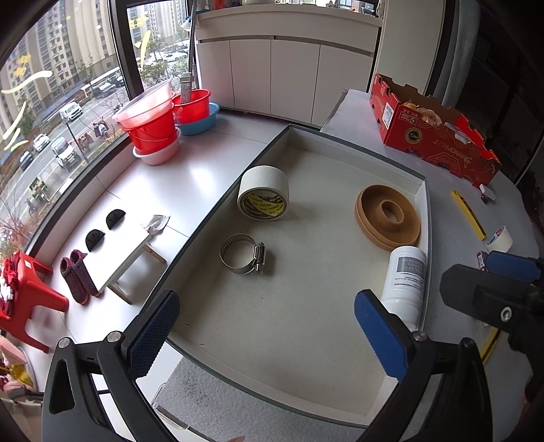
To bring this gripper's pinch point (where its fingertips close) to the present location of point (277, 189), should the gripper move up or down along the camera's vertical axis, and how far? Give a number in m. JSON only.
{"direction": "up", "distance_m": 0.071}

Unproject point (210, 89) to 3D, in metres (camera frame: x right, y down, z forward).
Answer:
(-0.416, -1.065, 1.252)

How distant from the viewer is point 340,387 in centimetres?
12.7

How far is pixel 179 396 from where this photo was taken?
0.392ft

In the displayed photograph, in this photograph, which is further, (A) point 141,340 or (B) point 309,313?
(B) point 309,313

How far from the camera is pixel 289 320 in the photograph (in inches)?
6.25

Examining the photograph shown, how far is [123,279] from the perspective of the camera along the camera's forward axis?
0.711 m

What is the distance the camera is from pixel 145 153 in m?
1.001

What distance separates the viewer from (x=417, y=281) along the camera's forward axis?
133 mm

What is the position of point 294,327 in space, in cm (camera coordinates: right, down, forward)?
(2.2, 7.7, 15.5)

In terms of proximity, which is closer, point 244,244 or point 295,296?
point 295,296

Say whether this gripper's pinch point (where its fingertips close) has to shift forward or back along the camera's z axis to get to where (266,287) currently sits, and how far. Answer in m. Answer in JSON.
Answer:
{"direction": "forward", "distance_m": 0.043}

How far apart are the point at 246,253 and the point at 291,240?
0.146ft

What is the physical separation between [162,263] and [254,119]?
1.139 metres

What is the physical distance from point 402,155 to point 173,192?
0.981 m

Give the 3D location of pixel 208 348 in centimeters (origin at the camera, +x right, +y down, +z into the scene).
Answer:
(-4.7, 9.3, 14.5)

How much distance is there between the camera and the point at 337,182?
0.797ft

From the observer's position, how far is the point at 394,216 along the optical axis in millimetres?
208

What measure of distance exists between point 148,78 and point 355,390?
5.487 ft

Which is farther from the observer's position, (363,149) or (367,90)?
(367,90)

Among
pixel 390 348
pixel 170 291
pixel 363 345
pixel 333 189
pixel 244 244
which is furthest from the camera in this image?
pixel 333 189

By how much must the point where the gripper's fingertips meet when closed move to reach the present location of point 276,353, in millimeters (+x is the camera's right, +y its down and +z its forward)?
(8, 60, 14)

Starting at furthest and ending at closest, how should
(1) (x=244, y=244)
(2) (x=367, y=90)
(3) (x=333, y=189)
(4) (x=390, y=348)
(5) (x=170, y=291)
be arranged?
(2) (x=367, y=90) > (3) (x=333, y=189) > (1) (x=244, y=244) > (5) (x=170, y=291) > (4) (x=390, y=348)

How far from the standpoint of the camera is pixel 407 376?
4.4 cm

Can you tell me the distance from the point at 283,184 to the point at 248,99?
1356mm

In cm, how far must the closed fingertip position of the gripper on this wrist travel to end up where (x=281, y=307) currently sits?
4.5

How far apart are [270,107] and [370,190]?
1.262 meters
